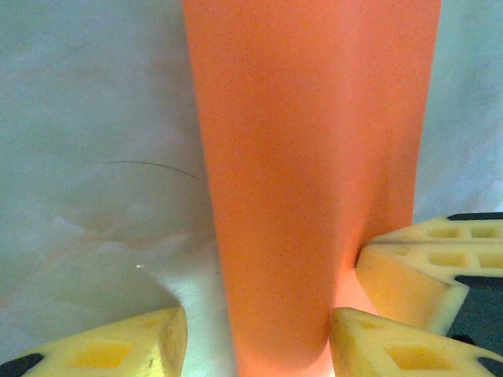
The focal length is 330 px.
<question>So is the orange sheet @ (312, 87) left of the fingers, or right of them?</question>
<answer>right</answer>
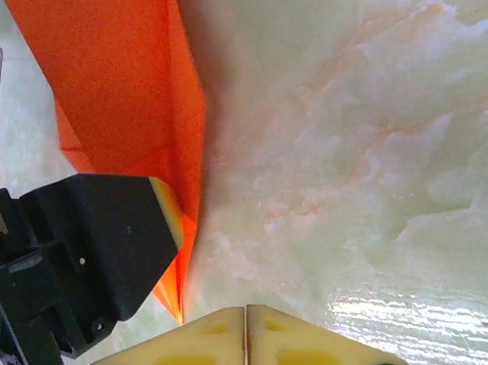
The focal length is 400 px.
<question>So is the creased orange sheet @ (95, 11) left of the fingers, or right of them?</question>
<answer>left</answer>
